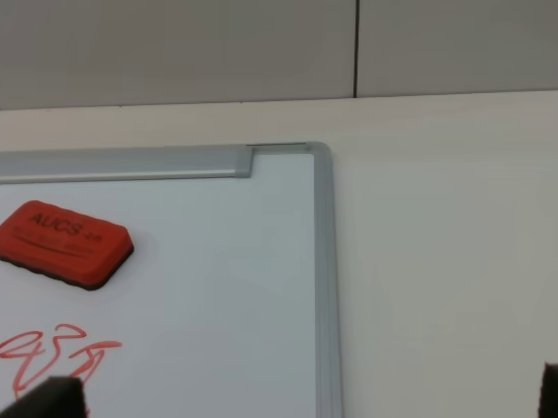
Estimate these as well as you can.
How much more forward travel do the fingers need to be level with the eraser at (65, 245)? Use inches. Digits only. 14.0
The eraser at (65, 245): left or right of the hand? left
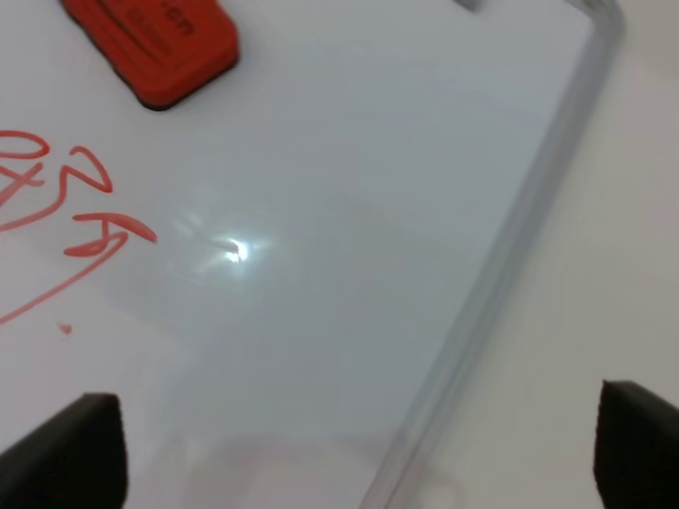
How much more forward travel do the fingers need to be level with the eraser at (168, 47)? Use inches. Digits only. 9.1
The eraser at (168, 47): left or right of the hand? left
